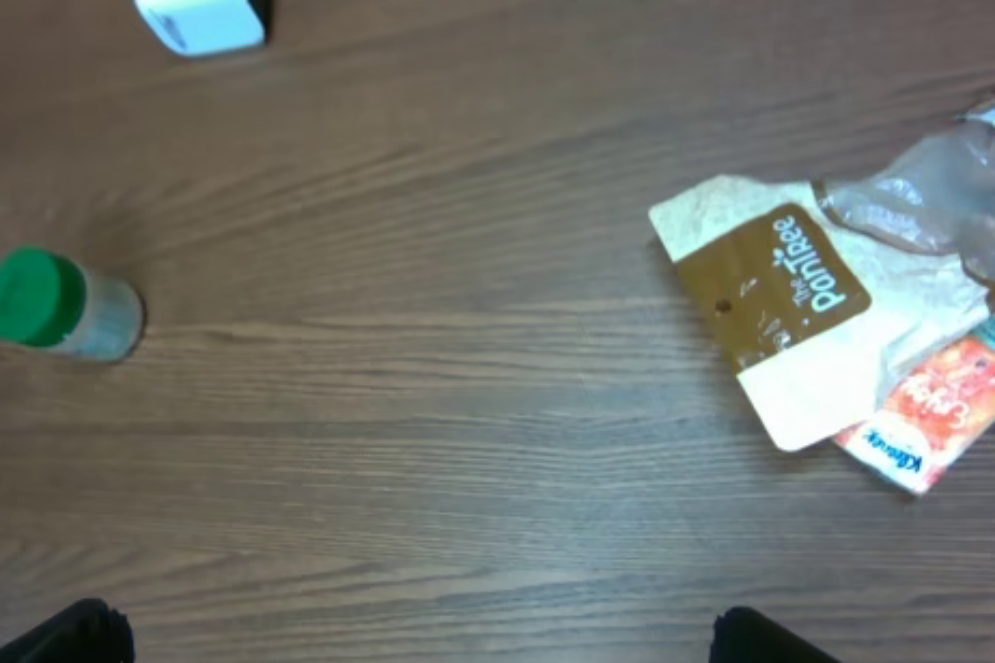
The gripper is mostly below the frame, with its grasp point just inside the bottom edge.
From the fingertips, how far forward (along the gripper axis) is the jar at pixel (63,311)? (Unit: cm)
around 36.4cm
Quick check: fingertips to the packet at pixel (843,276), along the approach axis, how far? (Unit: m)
around 0.240m
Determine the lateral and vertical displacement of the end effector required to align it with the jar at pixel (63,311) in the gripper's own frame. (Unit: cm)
left: 24.7cm; down: 7.5cm
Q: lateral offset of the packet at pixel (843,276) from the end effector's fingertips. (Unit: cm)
right: 18.6cm
